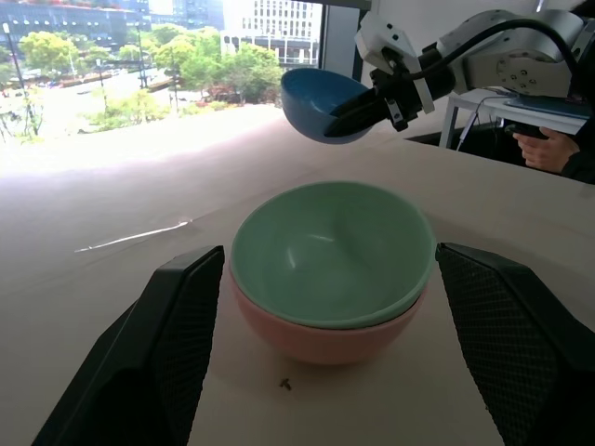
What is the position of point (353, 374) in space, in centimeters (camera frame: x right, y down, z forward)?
(3.3, 9.4, 22.4)

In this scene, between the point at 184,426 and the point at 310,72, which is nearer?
the point at 184,426

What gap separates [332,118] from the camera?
1.219 ft

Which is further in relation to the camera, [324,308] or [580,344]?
[324,308]

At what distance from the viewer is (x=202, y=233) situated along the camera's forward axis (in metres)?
0.362

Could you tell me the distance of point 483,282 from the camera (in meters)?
0.079

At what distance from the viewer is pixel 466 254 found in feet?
0.291

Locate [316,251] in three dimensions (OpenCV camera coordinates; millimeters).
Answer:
(13, 23, 285)

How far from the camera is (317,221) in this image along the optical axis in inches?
11.41

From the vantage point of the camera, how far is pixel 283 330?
19.7cm

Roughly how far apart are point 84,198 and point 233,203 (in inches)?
6.61

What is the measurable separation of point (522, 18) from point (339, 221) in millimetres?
218

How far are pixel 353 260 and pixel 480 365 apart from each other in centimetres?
19.7

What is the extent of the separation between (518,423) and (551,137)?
108.6 centimetres

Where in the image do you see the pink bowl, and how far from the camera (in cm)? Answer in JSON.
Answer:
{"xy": [325, 336], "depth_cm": 18.8}

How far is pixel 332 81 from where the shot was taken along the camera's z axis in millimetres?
445

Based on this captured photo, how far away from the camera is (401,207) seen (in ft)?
0.845

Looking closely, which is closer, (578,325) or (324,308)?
(578,325)
